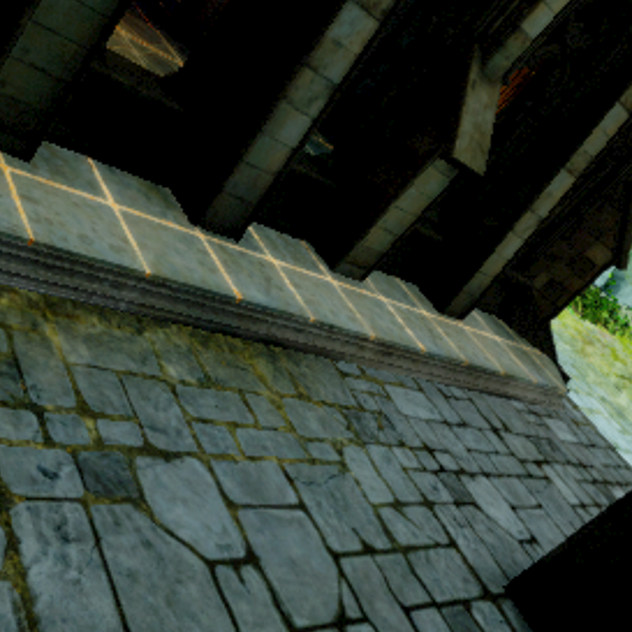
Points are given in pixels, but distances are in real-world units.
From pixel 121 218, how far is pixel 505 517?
4.97 m

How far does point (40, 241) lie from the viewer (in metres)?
5.20

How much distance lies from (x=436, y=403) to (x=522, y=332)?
5230mm

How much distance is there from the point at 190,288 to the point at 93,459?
7.55 ft

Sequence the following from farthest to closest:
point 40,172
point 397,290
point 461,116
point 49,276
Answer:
point 397,290 > point 461,116 > point 40,172 > point 49,276

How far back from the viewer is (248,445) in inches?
227

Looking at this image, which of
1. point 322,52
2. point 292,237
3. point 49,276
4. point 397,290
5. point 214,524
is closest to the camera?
point 214,524

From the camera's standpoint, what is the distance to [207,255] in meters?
7.11

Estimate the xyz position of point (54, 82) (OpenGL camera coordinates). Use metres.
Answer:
(-2.10, 1.88, -5.58)

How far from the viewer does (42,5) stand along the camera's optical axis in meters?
5.09

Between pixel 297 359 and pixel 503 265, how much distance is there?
513 cm

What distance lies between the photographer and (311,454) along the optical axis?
6329 millimetres

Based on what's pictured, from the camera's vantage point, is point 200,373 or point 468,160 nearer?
point 200,373

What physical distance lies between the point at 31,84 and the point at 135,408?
8.84 ft

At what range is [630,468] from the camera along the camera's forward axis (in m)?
13.3

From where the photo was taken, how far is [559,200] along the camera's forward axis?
443 inches

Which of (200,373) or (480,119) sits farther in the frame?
(480,119)

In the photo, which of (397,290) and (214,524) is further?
(397,290)

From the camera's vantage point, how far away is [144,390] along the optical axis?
5.32m

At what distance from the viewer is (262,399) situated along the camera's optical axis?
21.1 ft

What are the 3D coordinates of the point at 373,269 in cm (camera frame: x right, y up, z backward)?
(69, 63, -979)

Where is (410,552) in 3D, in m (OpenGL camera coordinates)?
(0.71, -1.87, -6.30)

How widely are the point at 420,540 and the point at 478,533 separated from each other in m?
1.10
